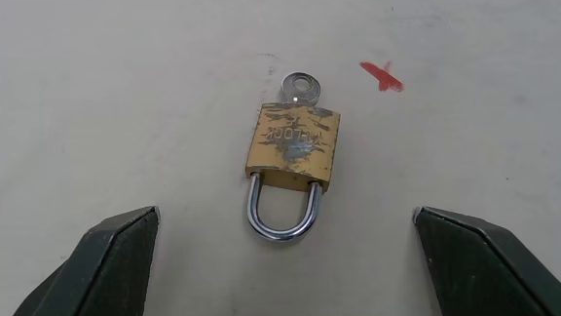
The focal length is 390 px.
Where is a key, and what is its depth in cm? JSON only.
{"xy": [301, 87], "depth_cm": 12.2}
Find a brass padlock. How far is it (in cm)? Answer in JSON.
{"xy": [293, 147], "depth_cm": 10.3}
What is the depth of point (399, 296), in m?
0.094
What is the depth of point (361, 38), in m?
0.131
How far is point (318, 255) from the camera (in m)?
0.099
